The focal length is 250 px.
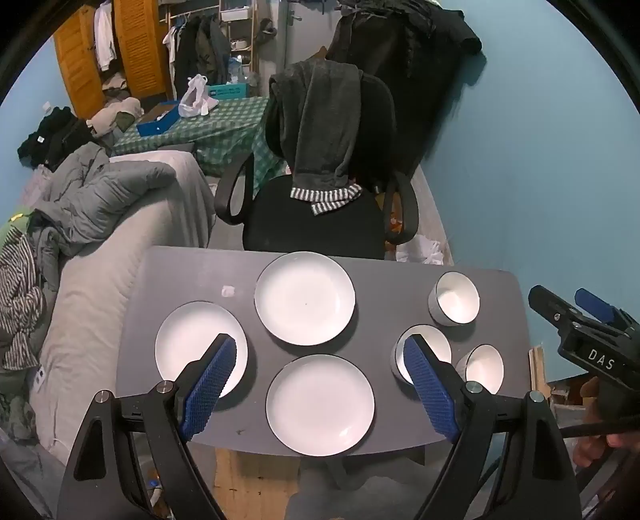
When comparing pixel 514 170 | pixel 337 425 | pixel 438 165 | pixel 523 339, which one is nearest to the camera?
pixel 337 425

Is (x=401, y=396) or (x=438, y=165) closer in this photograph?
(x=401, y=396)

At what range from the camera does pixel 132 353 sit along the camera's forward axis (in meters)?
0.350

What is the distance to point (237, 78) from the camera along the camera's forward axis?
4.584 feet

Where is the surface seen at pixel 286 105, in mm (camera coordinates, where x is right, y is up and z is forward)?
(-104, 519, 650)

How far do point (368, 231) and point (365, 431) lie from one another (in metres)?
0.616

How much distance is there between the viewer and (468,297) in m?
0.425

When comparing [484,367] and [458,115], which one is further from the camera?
[458,115]

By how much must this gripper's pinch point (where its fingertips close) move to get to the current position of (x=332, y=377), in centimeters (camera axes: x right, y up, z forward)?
(2.1, -13.4, 22.9)

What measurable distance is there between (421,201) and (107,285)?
1.403 m

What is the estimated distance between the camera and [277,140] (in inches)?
29.90

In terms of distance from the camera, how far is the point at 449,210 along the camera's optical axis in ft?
2.882

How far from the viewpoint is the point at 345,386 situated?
353mm

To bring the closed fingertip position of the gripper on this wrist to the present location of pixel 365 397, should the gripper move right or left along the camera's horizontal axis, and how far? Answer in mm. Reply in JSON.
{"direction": "right", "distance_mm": 71}

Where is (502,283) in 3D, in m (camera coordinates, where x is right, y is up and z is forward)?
(0.463, -0.032, 0.497)

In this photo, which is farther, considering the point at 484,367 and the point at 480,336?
the point at 480,336

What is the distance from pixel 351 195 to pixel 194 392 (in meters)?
0.831

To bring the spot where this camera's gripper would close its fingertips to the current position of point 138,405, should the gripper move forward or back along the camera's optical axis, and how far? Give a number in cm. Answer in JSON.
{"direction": "back", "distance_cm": 7.3}

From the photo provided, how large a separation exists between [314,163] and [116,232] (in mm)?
827

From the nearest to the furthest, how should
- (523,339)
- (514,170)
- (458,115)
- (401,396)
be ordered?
1. (401,396)
2. (523,339)
3. (514,170)
4. (458,115)

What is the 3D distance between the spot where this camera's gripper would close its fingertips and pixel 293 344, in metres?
0.290

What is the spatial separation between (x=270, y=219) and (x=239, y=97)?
1.394 meters

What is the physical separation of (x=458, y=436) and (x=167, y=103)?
6.584 ft

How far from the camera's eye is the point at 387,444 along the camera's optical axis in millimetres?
331

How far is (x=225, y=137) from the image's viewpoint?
1255mm

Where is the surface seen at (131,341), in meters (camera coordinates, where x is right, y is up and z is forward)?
(-0.363, -0.137, 0.361)

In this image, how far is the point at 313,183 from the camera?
2.761ft
